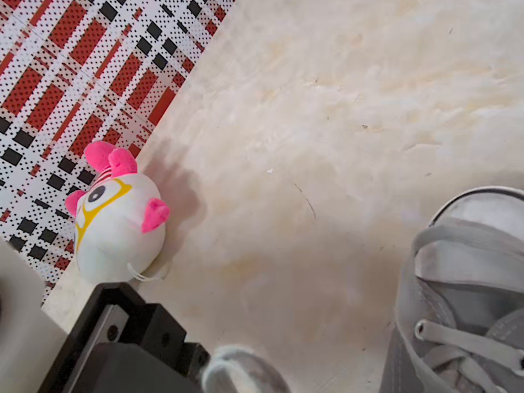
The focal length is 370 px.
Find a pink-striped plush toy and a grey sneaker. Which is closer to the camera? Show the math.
Pink-striped plush toy: pixel (118, 210), depth ~ 38.2 cm
Grey sneaker: pixel (505, 339), depth ~ 14.9 cm
Compare the depths: 14.9 < 38.2
Closer to the camera: grey sneaker
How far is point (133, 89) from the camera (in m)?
0.647
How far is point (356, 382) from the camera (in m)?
0.222
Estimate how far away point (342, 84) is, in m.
0.354
